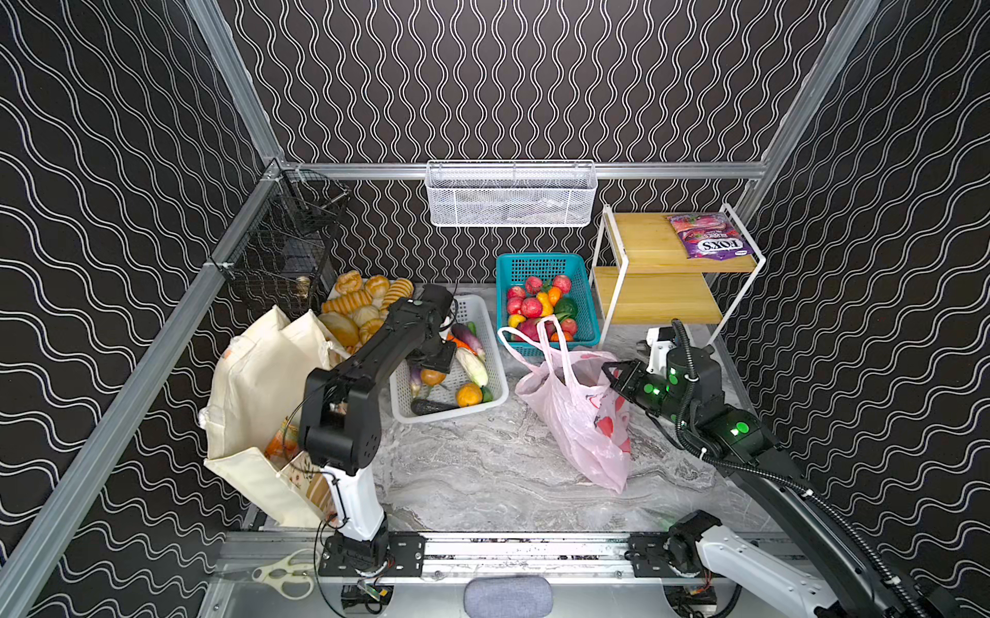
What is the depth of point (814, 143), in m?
0.826
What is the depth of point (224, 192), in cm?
77.3
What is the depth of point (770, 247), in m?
0.951
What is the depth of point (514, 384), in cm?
88.6
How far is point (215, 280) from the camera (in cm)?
70.3
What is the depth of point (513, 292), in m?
1.153
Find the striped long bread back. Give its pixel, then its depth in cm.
(344, 303), 113.2 cm
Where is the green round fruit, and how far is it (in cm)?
(565, 307), 109.5 cm
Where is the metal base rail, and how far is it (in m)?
(592, 555), 0.768 m
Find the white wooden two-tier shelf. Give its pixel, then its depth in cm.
(650, 268), 80.5 cm
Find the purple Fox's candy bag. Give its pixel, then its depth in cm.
(713, 235), 82.2 cm
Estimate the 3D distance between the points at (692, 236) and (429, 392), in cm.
70.7
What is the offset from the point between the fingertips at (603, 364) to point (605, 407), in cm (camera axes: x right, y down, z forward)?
1.7, 9.1, 4.4
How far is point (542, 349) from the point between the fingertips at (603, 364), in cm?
12.3
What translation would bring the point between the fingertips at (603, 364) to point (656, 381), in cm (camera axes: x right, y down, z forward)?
5.4, 1.7, -11.6
